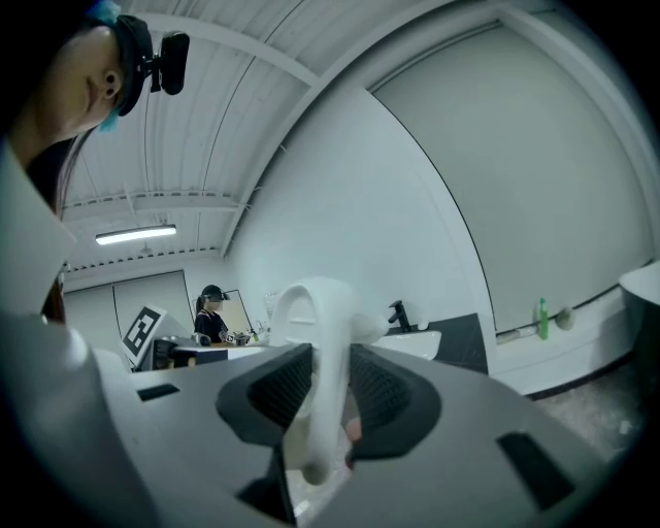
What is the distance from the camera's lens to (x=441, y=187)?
662 millimetres

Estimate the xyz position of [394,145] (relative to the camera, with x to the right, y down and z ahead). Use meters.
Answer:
(0.388, -0.726, 0.782)

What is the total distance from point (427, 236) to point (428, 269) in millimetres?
180

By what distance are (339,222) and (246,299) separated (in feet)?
8.401

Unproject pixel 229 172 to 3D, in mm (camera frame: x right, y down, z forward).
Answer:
(-1285, -1157, 1598)

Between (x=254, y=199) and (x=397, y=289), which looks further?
(x=254, y=199)

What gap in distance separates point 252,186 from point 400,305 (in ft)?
6.893

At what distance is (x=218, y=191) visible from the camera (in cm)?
177.0

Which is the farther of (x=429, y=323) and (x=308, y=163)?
(x=308, y=163)

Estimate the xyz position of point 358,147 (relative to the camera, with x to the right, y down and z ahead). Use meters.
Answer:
(0.192, -0.821, 0.942)

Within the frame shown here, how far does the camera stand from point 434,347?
550 mm

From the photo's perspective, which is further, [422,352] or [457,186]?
[457,186]

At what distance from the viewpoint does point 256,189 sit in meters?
1.913

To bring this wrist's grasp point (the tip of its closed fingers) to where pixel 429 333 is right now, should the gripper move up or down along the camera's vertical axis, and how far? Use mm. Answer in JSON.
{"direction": "down", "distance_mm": 301}

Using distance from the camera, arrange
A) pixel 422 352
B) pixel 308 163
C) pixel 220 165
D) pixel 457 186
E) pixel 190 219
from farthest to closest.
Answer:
1. pixel 190 219
2. pixel 220 165
3. pixel 308 163
4. pixel 457 186
5. pixel 422 352

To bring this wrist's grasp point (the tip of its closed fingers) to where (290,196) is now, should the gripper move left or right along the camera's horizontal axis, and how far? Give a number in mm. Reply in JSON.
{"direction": "left", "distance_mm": 410}

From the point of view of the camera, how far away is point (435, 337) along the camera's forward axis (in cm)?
61.6

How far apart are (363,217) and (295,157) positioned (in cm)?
103.8

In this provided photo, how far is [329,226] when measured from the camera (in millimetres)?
1201

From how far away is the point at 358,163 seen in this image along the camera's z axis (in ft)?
3.152

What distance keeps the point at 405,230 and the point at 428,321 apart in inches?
21.33

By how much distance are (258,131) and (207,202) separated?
1.161 m

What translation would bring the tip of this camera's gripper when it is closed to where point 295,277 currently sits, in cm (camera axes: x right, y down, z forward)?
(-36.2, 9.0, 147.5)

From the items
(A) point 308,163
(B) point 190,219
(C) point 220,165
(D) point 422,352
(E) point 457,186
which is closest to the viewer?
(D) point 422,352

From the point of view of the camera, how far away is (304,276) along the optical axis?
4.861ft

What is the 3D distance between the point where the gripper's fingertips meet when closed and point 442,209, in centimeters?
88.5

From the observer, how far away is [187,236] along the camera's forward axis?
2.257 meters
